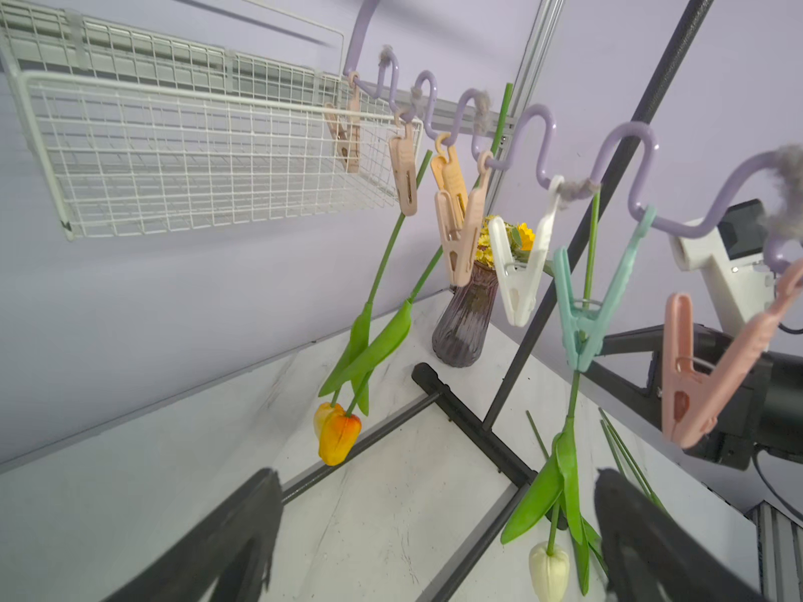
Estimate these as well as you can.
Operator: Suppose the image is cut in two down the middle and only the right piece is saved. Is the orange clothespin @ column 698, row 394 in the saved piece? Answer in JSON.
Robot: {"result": "yes"}
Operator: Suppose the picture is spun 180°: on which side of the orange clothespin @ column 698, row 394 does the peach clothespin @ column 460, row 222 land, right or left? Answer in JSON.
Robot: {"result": "right"}
